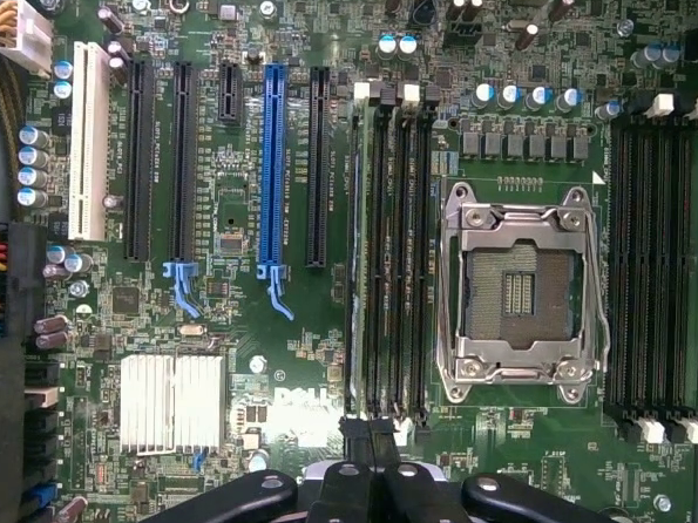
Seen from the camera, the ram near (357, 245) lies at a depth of 22 cm.
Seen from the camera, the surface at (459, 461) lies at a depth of 22 cm.
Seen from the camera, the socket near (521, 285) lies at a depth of 22 cm.
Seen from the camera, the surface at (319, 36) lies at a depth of 22 cm.
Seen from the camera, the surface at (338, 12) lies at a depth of 22 cm.
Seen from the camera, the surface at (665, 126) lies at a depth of 22 cm.
